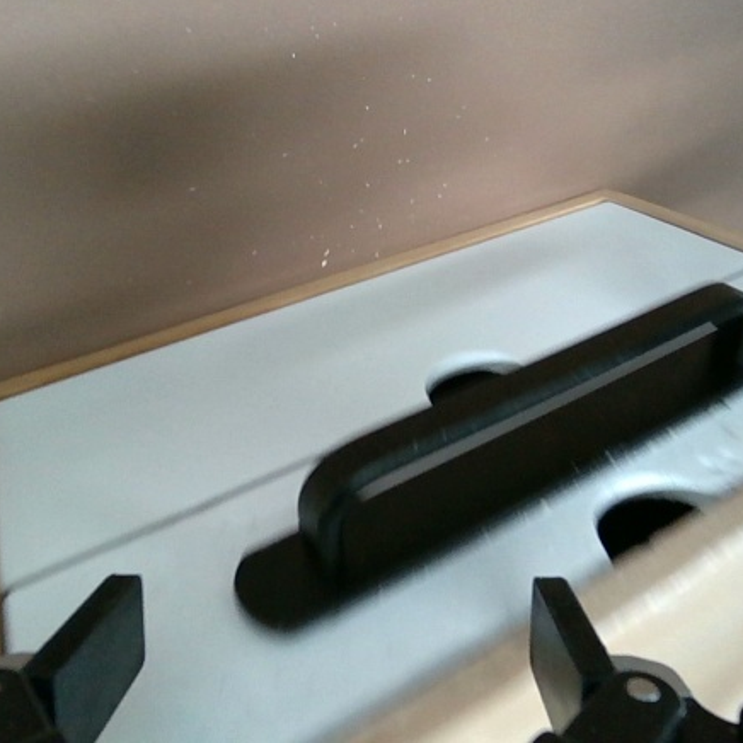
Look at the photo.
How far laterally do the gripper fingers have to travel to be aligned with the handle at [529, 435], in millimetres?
56 mm to the right, more or less.
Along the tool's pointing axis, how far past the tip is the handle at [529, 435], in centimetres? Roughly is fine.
About 5 cm, forward only.
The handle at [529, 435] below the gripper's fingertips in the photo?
No.
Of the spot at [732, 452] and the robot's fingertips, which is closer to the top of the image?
The spot at [732, 452] is nearer the top of the image than the robot's fingertips.
